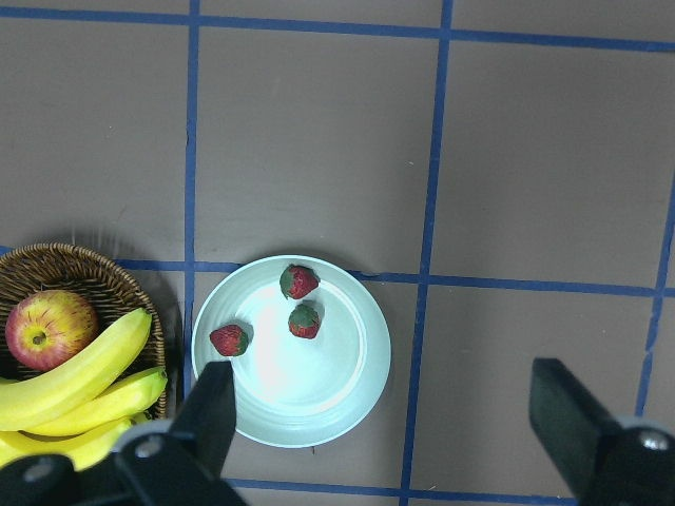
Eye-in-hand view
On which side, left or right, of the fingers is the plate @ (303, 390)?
left
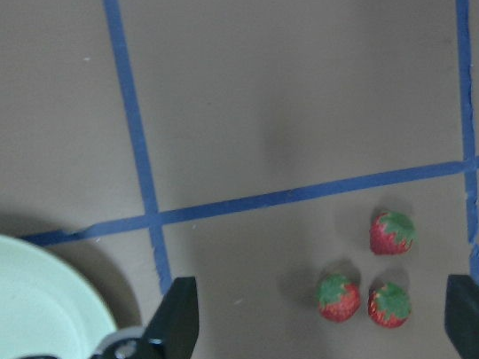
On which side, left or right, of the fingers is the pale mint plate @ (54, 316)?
left
